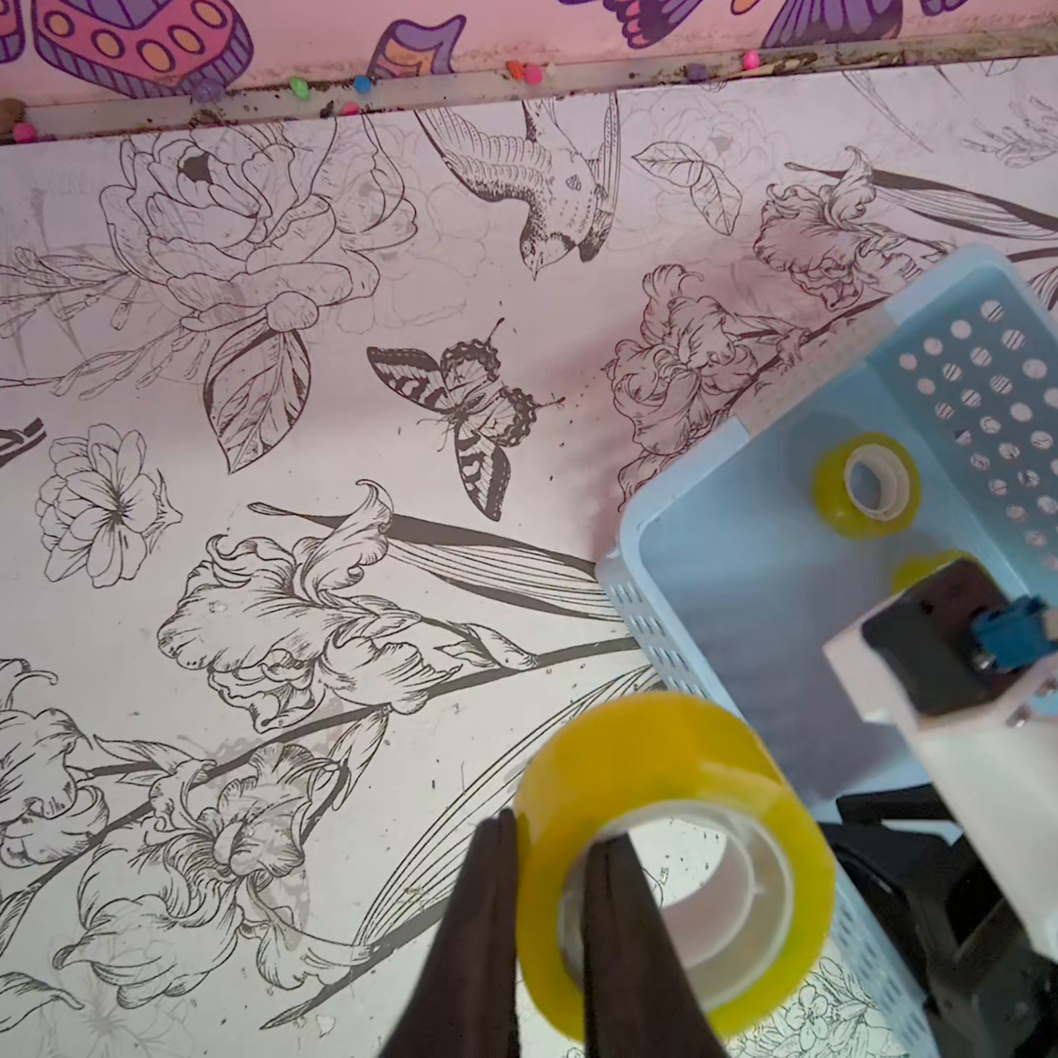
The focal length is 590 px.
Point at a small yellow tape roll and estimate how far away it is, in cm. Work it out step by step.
Location: (860, 516)
Endpoints: (814, 502), (917, 472)
Span in the image = √((917 - 814)² + (502 - 472)²) = 107 px
Real span ≈ 5.5 cm
Depth = focal length · real span / span in the image = 590 · 5.5 / 107 = 30.3 cm
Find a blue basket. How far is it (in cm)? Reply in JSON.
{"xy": [732, 578], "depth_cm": 29.1}
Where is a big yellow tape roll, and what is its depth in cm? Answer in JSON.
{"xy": [655, 755], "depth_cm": 8.5}
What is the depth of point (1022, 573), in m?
0.317
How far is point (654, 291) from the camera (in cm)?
31.1
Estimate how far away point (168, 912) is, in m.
0.232
